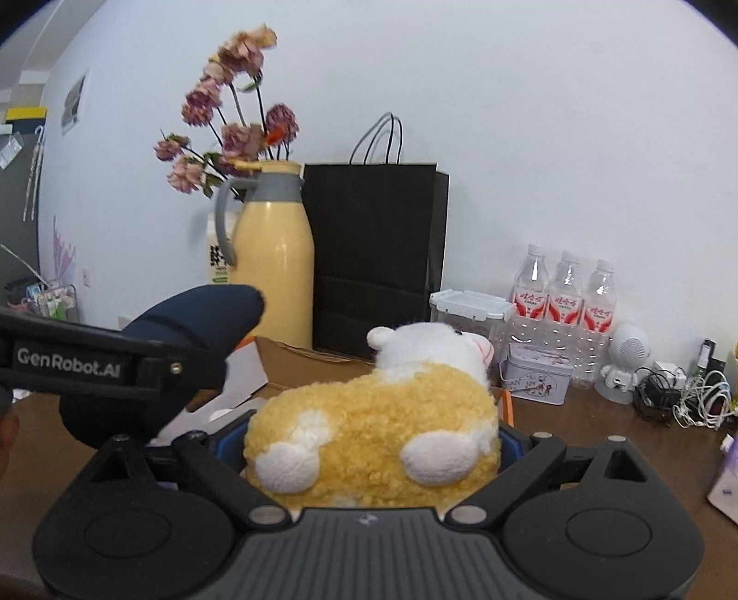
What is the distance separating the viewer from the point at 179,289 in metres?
0.925

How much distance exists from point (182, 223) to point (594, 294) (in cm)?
101.8

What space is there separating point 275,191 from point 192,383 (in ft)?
1.330

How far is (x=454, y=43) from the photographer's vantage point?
0.468 m

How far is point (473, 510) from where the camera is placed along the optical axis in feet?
0.189

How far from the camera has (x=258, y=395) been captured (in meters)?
0.429

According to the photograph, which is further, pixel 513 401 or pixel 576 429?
pixel 513 401

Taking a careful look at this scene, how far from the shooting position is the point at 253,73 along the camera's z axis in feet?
1.231

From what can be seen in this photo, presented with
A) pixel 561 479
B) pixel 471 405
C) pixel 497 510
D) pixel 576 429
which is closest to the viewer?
pixel 497 510

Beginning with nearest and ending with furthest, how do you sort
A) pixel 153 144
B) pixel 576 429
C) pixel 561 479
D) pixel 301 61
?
1. pixel 561 479
2. pixel 576 429
3. pixel 301 61
4. pixel 153 144

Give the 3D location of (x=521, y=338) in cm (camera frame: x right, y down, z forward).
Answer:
(25.3, 0.9, 53.3)

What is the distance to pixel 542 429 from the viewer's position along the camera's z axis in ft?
1.315

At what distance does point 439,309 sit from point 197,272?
706mm

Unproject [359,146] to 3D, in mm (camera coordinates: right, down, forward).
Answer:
(-19, -366, 604)

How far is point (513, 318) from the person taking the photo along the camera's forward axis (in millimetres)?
511

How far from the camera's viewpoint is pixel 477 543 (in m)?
0.048

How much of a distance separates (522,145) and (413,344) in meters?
0.538

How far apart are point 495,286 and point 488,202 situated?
15.0 cm

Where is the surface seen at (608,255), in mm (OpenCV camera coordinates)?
(418, -136, 482)

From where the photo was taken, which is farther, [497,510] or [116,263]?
[116,263]

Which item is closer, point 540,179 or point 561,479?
point 561,479

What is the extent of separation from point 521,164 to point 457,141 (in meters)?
0.123

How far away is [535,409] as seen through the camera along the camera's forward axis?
1.481ft
